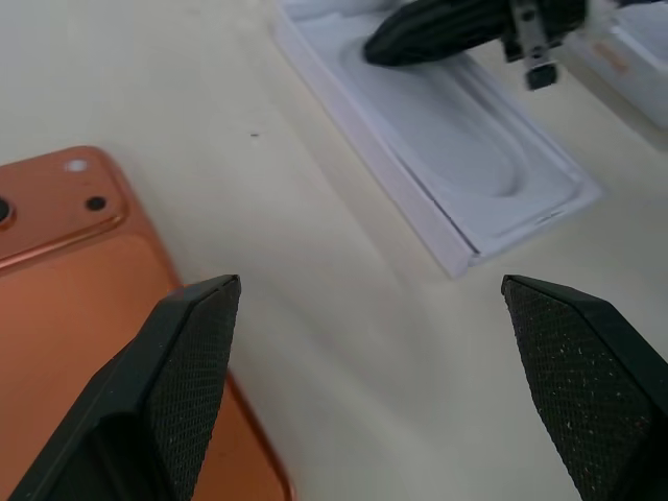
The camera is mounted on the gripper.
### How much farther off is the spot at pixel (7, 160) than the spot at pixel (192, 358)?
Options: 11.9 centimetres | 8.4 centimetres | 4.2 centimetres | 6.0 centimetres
11.9 centimetres

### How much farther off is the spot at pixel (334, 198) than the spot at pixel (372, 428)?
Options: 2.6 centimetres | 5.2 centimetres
5.2 centimetres

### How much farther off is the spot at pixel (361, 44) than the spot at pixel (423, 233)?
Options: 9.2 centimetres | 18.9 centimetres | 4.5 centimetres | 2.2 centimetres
4.5 centimetres

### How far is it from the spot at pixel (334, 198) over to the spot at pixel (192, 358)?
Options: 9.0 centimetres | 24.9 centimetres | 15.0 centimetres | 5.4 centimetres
15.0 centimetres

